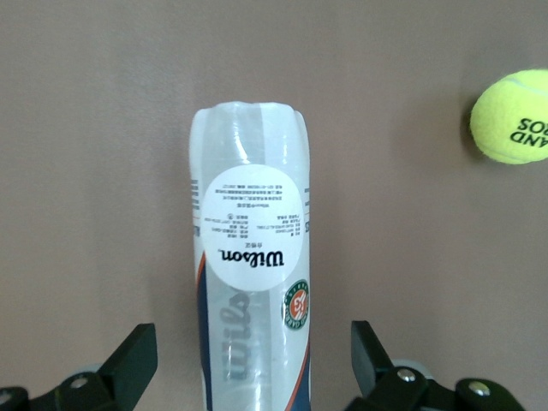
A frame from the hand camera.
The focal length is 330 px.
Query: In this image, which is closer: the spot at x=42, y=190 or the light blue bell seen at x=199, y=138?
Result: no light blue bell visible
Query: Tell me how far into the scene the spot at x=413, y=221 sits, measured from the camera.
Result: 276 mm
